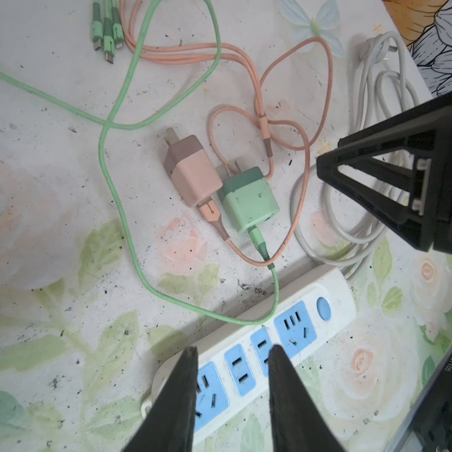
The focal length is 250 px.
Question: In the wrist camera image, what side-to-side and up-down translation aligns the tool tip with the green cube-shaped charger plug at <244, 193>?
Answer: 0.8 centimetres right, then 0.5 centimetres up

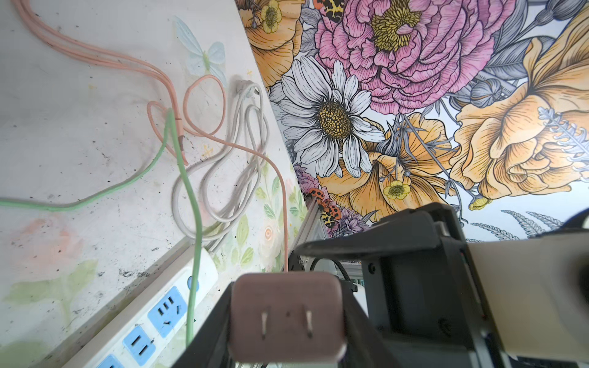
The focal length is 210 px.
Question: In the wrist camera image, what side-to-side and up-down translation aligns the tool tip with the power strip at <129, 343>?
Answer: 14.5 centimetres left, then 12.4 centimetres down

